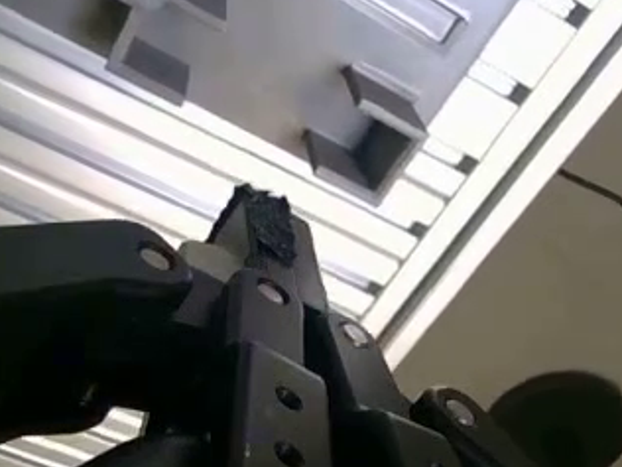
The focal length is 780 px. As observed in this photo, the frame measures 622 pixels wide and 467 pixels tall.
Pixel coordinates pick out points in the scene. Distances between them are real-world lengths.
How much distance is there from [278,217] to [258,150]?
0.697ft

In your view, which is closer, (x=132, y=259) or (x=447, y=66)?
(x=132, y=259)

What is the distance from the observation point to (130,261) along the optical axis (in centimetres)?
10.4

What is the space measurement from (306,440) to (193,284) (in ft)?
0.13

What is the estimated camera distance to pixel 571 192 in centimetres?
132.8

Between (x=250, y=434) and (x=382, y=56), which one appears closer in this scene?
(x=250, y=434)

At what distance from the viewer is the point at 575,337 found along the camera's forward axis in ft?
4.90

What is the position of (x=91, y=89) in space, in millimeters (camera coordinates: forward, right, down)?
(338, -97, -63)

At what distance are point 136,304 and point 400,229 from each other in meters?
0.30

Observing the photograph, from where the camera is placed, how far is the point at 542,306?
1.45m

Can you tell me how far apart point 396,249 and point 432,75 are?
0.306 ft

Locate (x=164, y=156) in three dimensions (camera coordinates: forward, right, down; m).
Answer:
(0.359, -0.068, -0.036)

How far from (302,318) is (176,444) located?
3.8cm

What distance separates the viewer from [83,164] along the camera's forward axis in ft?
1.17

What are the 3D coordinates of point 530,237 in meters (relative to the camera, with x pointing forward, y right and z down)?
(1.366, 0.371, 0.008)

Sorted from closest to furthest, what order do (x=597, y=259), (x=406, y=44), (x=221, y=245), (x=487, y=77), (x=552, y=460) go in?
(x=221, y=245), (x=406, y=44), (x=487, y=77), (x=597, y=259), (x=552, y=460)

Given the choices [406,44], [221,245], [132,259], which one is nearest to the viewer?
[132,259]

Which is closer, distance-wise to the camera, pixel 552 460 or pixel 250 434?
pixel 250 434

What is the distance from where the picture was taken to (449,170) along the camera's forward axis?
1.244 ft

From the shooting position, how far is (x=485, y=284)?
55.45 inches

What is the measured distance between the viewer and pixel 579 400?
156.1 cm

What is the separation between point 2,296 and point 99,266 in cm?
1.6

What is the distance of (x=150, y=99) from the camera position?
0.34 metres
